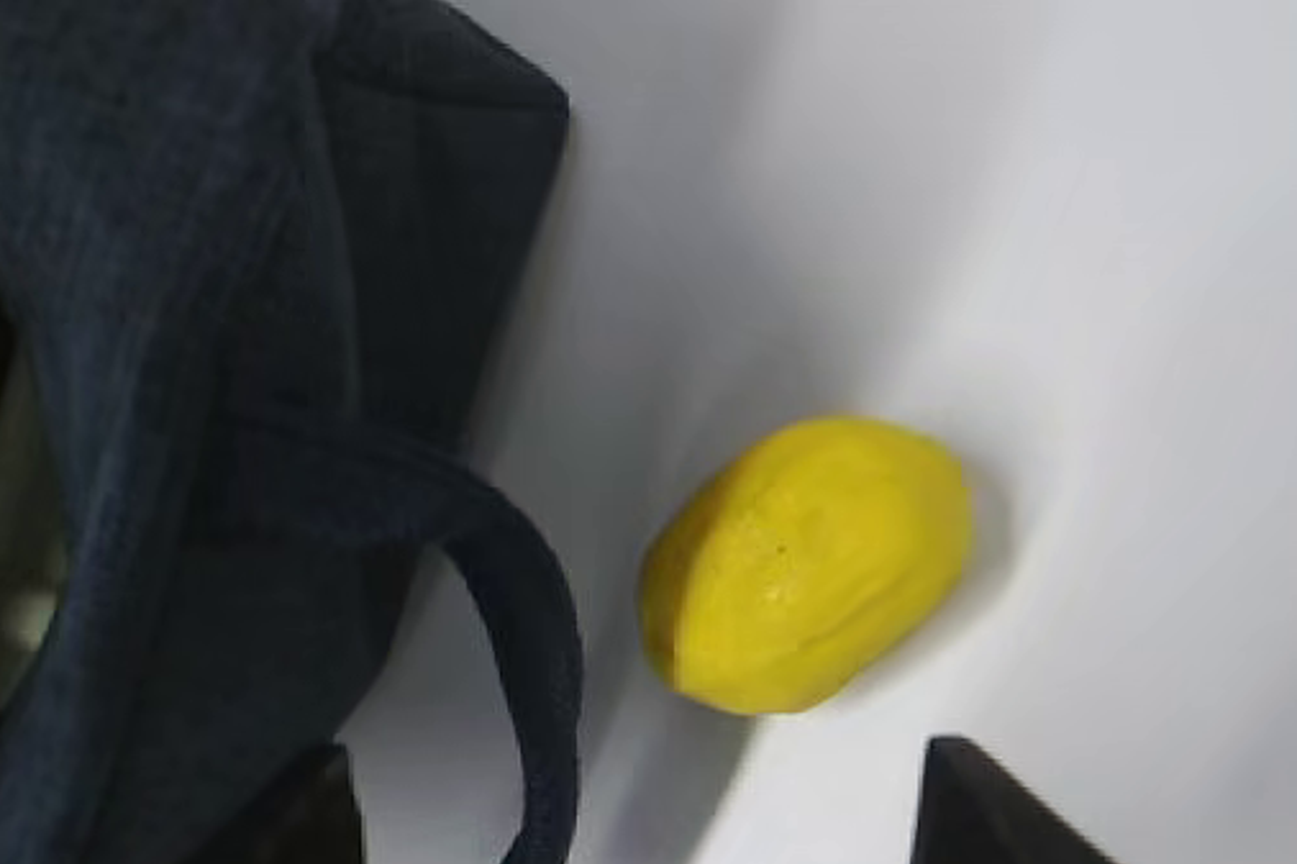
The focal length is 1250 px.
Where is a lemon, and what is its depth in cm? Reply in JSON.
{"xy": [824, 544], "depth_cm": 22.6}
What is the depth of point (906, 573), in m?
0.225
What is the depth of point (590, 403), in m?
0.292
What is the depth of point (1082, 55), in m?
0.250
